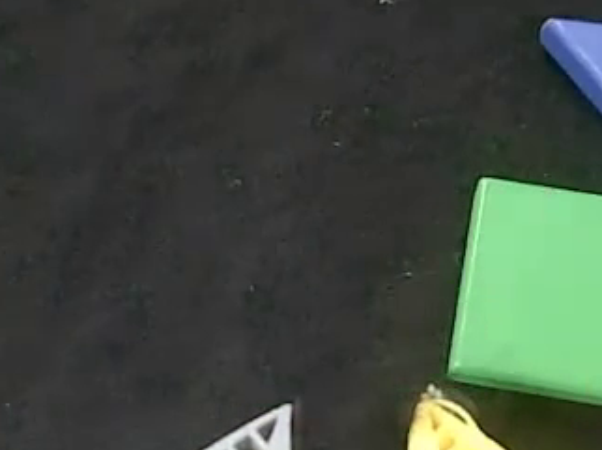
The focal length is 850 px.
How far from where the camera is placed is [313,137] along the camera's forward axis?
0.526ft

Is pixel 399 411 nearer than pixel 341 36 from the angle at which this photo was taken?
Yes

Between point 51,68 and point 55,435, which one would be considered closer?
point 55,435

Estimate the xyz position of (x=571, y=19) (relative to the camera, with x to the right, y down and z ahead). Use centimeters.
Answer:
(5.1, -3.8, 16.2)

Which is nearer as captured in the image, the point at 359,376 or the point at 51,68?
the point at 359,376

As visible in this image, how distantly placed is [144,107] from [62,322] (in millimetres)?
44

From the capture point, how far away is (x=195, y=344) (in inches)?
5.91

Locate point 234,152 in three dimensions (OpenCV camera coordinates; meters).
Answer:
(-0.012, -0.013, 0.161)

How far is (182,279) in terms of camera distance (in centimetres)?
15.4

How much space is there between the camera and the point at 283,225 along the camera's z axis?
0.155m

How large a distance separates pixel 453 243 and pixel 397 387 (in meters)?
0.028

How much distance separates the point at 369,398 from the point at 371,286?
20mm

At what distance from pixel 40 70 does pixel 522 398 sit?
0.362 feet

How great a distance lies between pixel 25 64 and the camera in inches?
6.80

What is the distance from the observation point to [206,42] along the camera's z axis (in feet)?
0.557

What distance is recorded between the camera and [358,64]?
0.164 metres

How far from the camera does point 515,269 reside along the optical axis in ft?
0.457

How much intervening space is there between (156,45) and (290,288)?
5.6 centimetres

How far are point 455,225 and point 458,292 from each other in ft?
0.049

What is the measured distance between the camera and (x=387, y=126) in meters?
0.159

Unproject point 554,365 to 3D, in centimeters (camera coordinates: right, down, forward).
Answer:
(4.1, 2.2, 13.3)
